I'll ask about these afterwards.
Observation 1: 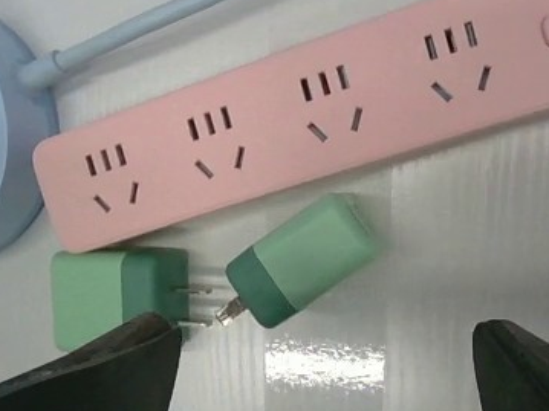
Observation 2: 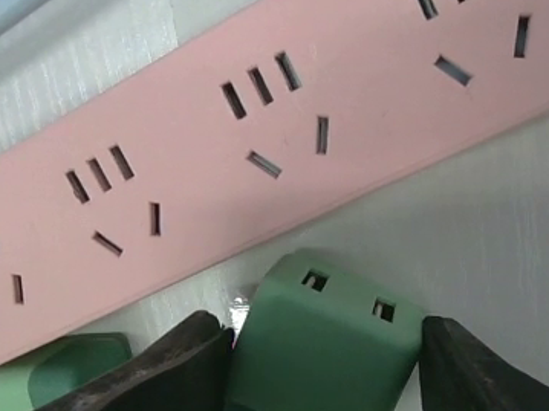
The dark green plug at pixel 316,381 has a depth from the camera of 130 mm.
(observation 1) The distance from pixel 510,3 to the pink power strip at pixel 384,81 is 44 mm.
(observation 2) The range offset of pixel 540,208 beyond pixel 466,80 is 26 mm.
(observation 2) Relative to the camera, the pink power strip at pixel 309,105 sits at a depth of 122 mm.
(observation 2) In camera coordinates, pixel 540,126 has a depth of 137 mm.
